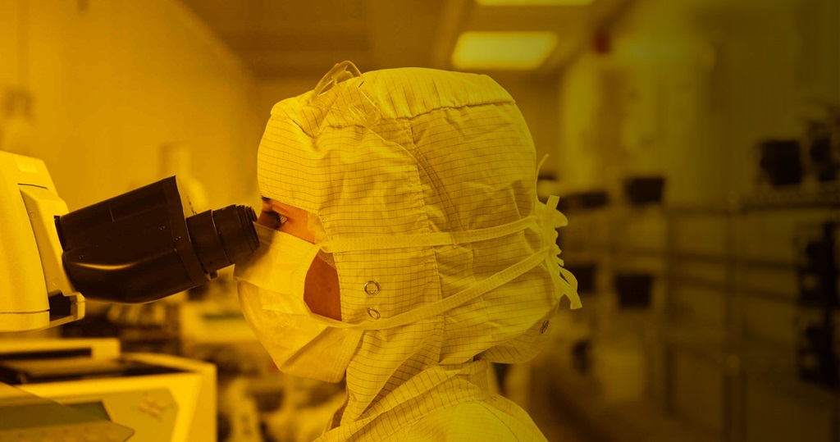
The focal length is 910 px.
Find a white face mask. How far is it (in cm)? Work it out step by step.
Pixel: (340, 338)
Endpoints: (246, 317), (559, 249)
Apparent size = sqrt((559 - 246)^2 + (317 - 249)^2) = 320 px
True size: about 26.6 cm
Distance from the camera = focal length * true size / apparent size = 910 * 26.6 / 320 = 75.6 cm
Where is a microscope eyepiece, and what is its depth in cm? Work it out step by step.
Pixel: (151, 243)
Endpoints: (62, 253), (255, 234)
Apparent size = sqrt((255 - 62)^2 + (253 - 234)^2) = 194 px
True size: about 15.4 cm
Distance from the camera = focal length * true size / apparent size = 910 * 15.4 / 194 = 72.2 cm
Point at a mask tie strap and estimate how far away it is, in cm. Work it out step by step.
Pixel: (426, 237)
Endpoints: (321, 248), (536, 224)
Apparent size = sqrt((536 - 321)^2 + (248 - 224)^2) = 216 px
True size: about 17.2 cm
Distance from the camera = focal length * true size / apparent size = 910 * 17.2 / 216 = 72.5 cm
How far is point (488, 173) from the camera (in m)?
0.735
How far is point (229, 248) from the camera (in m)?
0.732
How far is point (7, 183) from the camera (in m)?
0.706
